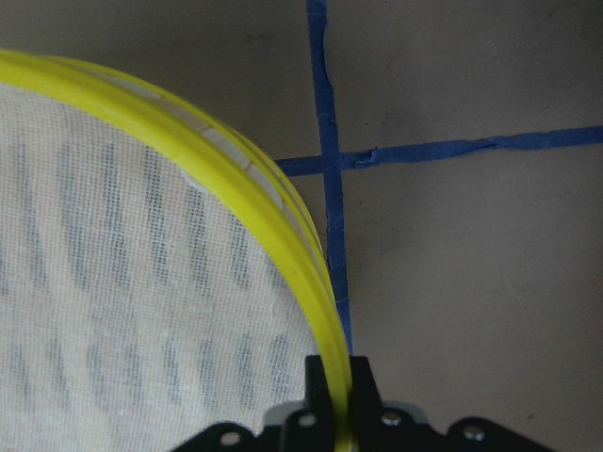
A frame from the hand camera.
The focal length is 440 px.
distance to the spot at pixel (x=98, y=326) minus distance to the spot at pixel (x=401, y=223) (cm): -5.0
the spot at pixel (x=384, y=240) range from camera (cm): 25.7
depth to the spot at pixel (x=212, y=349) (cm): 20.0
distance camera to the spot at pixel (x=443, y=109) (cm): 23.9
